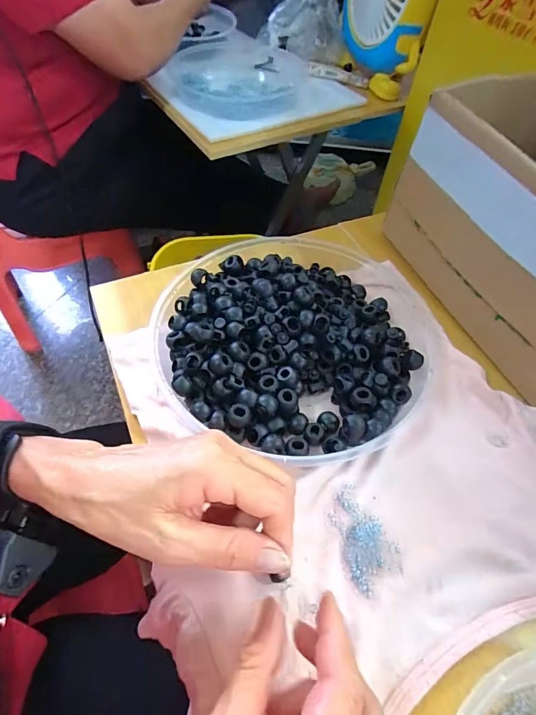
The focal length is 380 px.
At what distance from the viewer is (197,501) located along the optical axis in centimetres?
19.5

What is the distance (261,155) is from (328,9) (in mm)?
326

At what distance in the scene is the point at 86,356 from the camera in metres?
0.966

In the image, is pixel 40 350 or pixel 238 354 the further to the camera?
pixel 40 350

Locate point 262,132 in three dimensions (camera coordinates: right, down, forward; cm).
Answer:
(-0.9, -35.1, 59.5)

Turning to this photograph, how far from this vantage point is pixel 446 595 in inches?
9.50

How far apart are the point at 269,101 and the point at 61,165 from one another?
358 millimetres

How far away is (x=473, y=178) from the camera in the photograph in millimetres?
336

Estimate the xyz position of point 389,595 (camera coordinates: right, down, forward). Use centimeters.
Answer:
(7.6, 14.9, 23.9)

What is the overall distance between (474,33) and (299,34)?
0.337m

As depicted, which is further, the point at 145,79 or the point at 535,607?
the point at 145,79

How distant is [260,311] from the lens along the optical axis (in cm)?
33.0

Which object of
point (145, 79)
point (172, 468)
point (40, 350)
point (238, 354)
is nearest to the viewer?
point (172, 468)

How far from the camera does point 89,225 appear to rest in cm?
72.6

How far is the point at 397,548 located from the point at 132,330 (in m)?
0.280

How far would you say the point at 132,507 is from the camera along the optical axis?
0.189 metres

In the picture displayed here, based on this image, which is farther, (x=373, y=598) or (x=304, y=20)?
(x=304, y=20)

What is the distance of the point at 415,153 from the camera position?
0.383 meters

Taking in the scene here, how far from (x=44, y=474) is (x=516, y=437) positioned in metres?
0.336

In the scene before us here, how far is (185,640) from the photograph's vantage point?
0.736 ft

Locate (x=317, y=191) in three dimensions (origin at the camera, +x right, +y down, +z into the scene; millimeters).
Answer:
(149, -500, 1151)

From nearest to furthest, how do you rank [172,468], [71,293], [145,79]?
[172,468] < [145,79] < [71,293]

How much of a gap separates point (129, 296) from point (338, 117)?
20.09 inches
